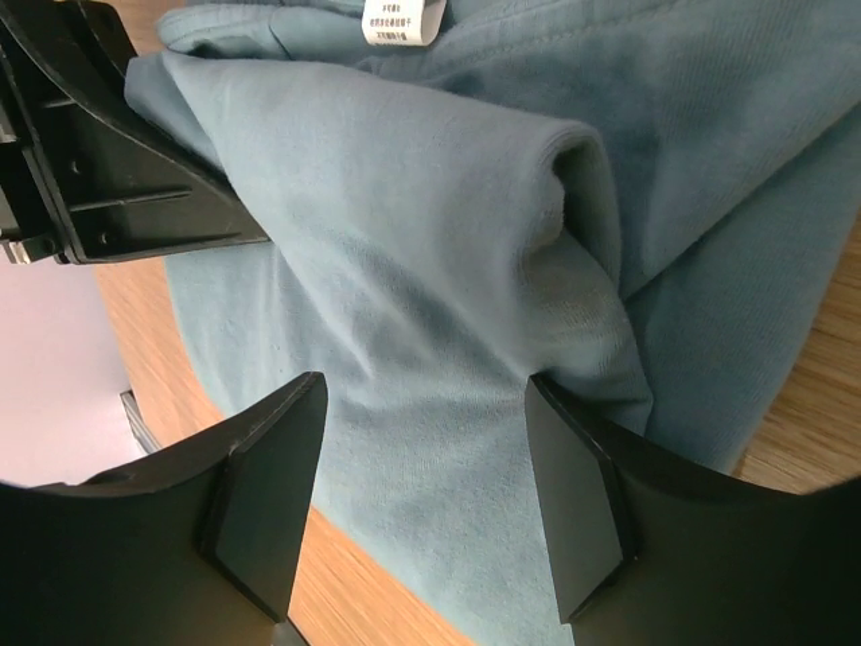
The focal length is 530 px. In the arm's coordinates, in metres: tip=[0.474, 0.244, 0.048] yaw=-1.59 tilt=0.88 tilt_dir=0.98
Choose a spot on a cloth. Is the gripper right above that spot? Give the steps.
Cloth: pixel (602, 194)
Where the gripper would land: (441, 376)
Offset right in the picture ≈ 0.040 m
Offset up in the picture ≈ 0.059 m
Picture right, in the arm's axes = (cos(yaw), sin(yaw)) = (cos(-1.59), sin(-1.59)) = (-0.019, -1.000)
Picture up, in the arm's axes = (-sin(yaw), cos(yaw)) = (1.000, -0.019)
Move = offset right × picture right + offset up × picture up = 0.040 × (-0.019, -1.000) + 0.059 × (1.000, -0.019) = (0.058, -0.041) m
Goal = tip + move = (0.474, 0.244) + (0.058, -0.041) = (0.532, 0.203) m
Distance to move = √(0.058² + (-0.041)²) = 0.071 m
Lined up (within 0.02 m)? 0.071 ≥ 0.02, so no
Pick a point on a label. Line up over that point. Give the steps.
Label: pixel (390, 20)
Where the gripper would land: (441, 376)
Offset right in the picture ≈ -0.022 m
Offset up in the picture ≈ 0.093 m
Picture right, in the arm's axes = (cos(yaw), sin(yaw)) = (cos(-1.59), sin(-1.59)) = (-0.019, -1.000)
Picture up, in the arm's axes = (-sin(yaw), cos(yaw)) = (1.000, -0.019)
Move = offset right × picture right + offset up × picture up = -0.022 × (-0.019, -1.000) + 0.093 × (1.000, -0.019) = (0.093, 0.020) m
Goal = tip + move = (0.474, 0.244) + (0.093, 0.020) = (0.567, 0.264) m
Distance to move = √(0.093² + 0.020²) = 0.095 m
Lined up before moving (within 0.02 m)? 0.095 ≥ 0.02, so no
